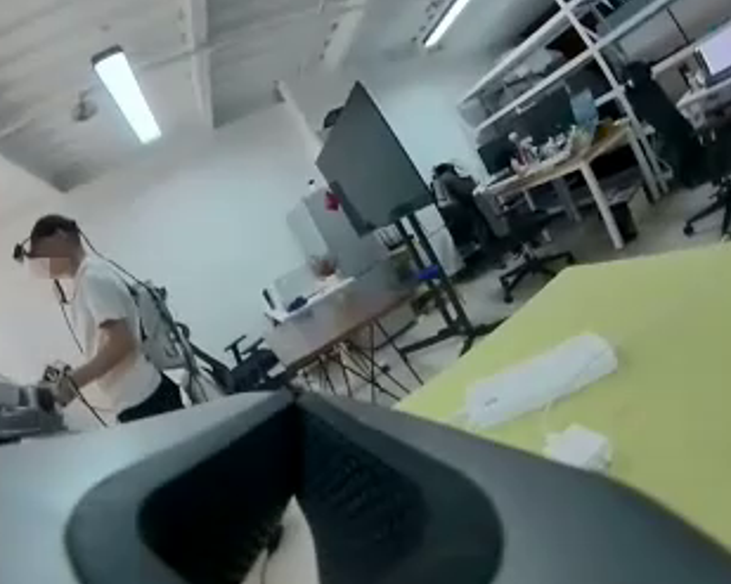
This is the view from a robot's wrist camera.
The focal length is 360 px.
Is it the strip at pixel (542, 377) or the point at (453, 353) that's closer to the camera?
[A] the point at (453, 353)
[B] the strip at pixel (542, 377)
B

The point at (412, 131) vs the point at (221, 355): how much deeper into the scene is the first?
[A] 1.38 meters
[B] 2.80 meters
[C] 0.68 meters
C

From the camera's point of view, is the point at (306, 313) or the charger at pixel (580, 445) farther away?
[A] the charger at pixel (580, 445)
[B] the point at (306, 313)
B

